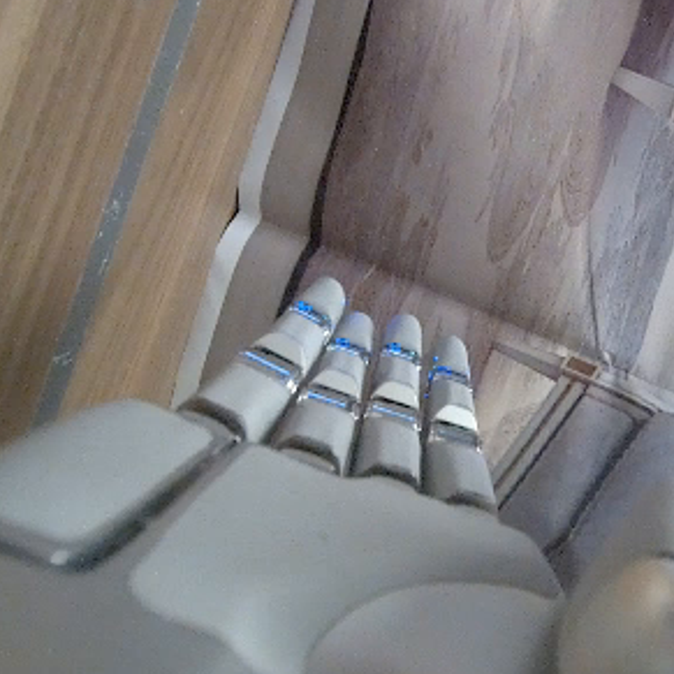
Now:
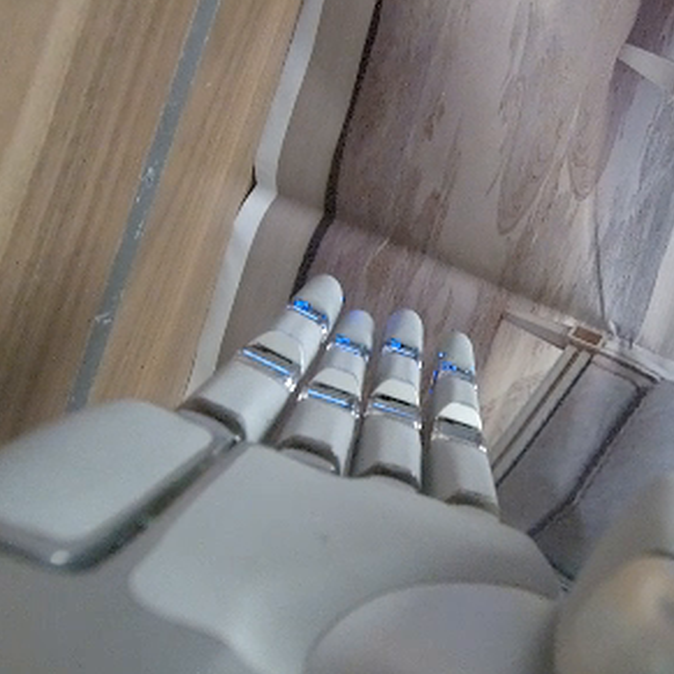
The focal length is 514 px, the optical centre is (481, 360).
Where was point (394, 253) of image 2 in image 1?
[382, 281]
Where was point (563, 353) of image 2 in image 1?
[557, 384]
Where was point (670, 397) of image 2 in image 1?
[668, 429]
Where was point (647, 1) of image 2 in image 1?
[641, 24]
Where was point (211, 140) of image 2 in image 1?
[187, 168]
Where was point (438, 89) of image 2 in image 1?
[427, 114]
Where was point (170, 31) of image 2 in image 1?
[134, 59]
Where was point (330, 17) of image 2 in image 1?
[315, 41]
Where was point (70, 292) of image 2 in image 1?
[22, 335]
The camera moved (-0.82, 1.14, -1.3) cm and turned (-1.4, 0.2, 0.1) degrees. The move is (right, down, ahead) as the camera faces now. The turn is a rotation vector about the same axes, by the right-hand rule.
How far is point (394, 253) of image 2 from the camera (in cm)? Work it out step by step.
Same point in image 1: (382, 281)
Lens distortion: small, but non-square pixels can throw off triangulation
Depth ~ 37.0 cm
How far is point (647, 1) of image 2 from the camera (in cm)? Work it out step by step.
Same point in image 1: (641, 24)
Lens distortion: small, but non-square pixels can throw off triangulation
Depth ~ 36.0 cm
